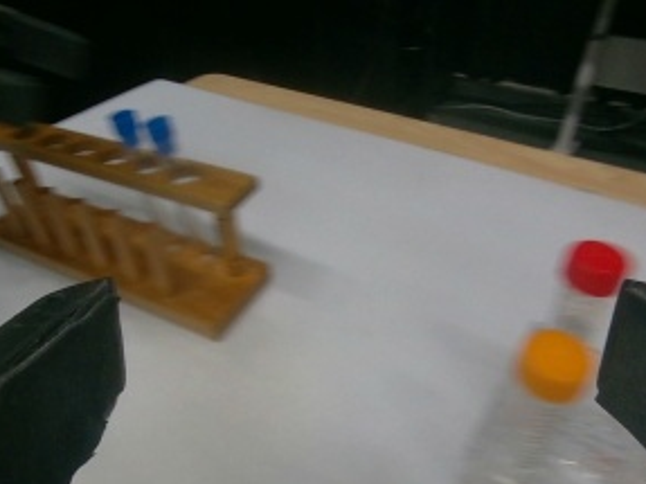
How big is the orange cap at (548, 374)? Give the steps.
Physical size ≈ 2.2 cm
Opposite edges: (538, 397), (569, 334)
Size in the image = √((569 − 538)² + (397 − 334)²) = 70 px
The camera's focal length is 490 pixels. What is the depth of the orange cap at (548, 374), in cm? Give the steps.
Distance from the camera = focal length × physical size ÷ size in the image = 490 × 2.2 ÷ 70 = 15.4 cm
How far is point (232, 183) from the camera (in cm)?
29.6
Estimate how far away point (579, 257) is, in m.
0.171
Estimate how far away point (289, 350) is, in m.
0.308
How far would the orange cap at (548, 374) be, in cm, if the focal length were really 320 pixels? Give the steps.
Distance from the camera = focal length × physical size ÷ size in the image = 320 × 2.2 ÷ 70 = 10.1 cm
